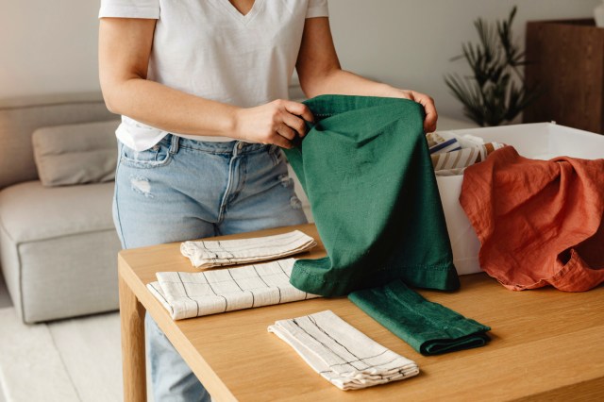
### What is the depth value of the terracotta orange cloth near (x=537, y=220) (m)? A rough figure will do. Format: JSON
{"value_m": 2.6}

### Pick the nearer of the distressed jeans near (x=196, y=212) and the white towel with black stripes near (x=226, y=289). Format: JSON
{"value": "white towel with black stripes"}

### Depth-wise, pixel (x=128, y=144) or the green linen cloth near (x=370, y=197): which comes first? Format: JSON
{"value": "green linen cloth near (x=370, y=197)"}

